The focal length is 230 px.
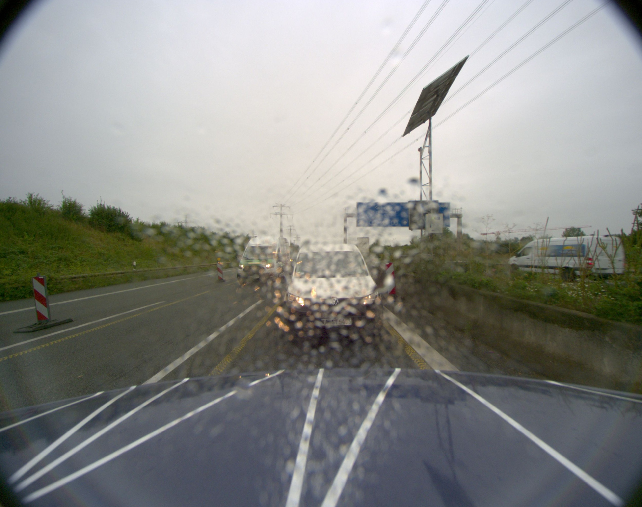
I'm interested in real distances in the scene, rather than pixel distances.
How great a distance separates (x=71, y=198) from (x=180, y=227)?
54.2 ft

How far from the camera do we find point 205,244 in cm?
4227

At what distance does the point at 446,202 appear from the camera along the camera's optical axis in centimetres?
3859

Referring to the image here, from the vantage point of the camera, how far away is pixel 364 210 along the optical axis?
1522 inches

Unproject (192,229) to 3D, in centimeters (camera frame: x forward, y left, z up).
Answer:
(4218, 2435, 494)

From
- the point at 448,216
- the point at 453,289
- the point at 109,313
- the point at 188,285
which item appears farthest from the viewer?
the point at 448,216

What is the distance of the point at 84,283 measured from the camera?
1223 cm

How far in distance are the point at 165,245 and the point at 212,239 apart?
16131 millimetres

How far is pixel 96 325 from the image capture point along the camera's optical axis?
5805 mm

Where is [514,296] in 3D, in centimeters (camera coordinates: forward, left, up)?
(341, -290, -61)

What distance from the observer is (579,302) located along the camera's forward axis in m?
3.38

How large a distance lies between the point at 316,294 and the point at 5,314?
1060cm

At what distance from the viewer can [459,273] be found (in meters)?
6.68

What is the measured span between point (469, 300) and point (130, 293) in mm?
13639

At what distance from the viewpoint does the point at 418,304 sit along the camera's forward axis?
20.1ft

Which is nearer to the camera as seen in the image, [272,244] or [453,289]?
[453,289]

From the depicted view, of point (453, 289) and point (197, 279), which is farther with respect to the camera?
point (197, 279)

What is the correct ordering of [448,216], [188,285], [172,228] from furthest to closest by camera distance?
1. [448,216]
2. [172,228]
3. [188,285]

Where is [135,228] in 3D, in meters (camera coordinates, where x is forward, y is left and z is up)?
(26.29, 21.78, 3.21)

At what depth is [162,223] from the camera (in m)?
36.5

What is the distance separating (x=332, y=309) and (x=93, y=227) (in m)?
31.0

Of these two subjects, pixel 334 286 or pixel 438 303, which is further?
pixel 438 303

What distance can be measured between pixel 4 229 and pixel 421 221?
25.5 meters
